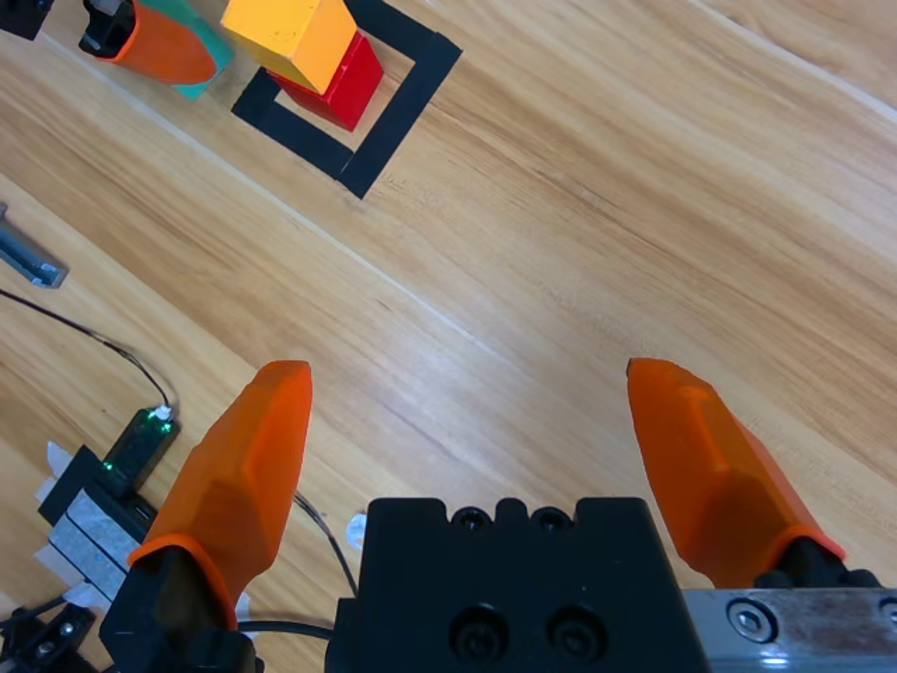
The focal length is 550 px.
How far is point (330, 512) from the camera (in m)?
0.324
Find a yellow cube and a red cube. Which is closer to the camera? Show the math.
Yellow cube: at (300, 38), depth ≈ 24.4 cm
Red cube: at (346, 97), depth ≈ 29.5 cm
Compare the depths: 24.4 < 29.5
Answer: yellow cube
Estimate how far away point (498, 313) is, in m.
0.309
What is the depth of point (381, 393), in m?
0.319
